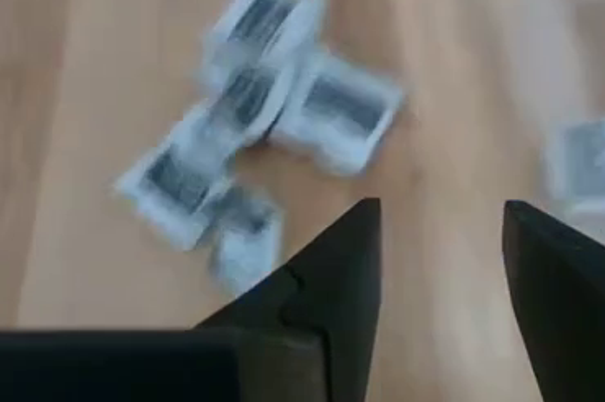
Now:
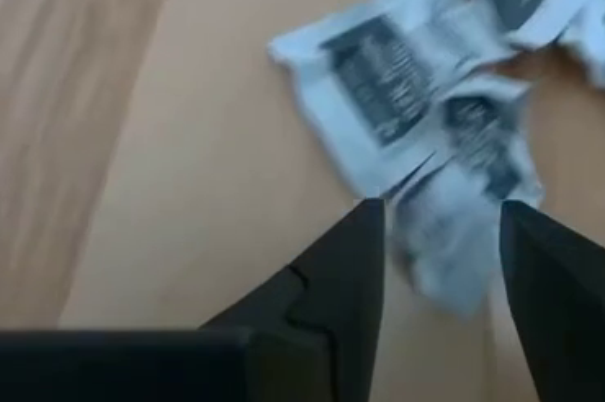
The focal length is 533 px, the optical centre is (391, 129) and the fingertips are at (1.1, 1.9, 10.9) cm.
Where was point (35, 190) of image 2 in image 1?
out of view
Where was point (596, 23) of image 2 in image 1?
[293, 116]
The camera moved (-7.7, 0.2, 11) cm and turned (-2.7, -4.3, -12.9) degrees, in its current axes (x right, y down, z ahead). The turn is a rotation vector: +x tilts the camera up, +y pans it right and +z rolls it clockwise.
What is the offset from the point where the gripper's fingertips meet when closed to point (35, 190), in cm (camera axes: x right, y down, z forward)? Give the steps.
In image 1: out of view, so can't triangulate
Depth ≈ 11.3 cm
Right of the camera = (x − centre x) × depth / focal length = (35 − 391) × 11.3 / 533 = -7.5 cm
Down from the camera = (y − centre y) × depth / focal length = (190 − 129) × 11.3 / 533 = 1.3 cm
Offset = (right, down, depth) − fingertips = (-7.5, 1.3, 11.3) − (1.1, 1.9, 10.9) = (-8.6, -0.6, 0.4) cm
Between the fingers? no
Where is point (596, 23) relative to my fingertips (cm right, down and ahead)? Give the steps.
In image 1: (293, 116)
Lens distortion: small
Corrected for the turn = (293, 116) rotated by (2.7, 4.3, 12.9) degrees = (341, 74)
Disparity in x = 341 − 596 = -255 px
Pixels from centre = 341 − 391 = -50 px
Depth = (focal length × move right − pixels from centre × move ahead) / disparity = (533 × (-7.7) − (-50) × 11) / (-255) = (-4104.1 − (-550)) / (-255) = -3554.1 / (-255) = 13.9 cm
Right of the camera = (x − centre x) × depth / focal length = (596 − 391) × 13.9 / 533 = 5.3 cm
Down from the camera = (y − centre y) × depth / focal length = (23 − 129) × 13.9 / 533 = -2.8 cm
Offset = (right, down, depth) − fingertips = (5.3, -2.8, 13.9) − (1.1, 1.9, 10.9) = (4.2, -4.7, 3.0) cm
Between the fingers? no
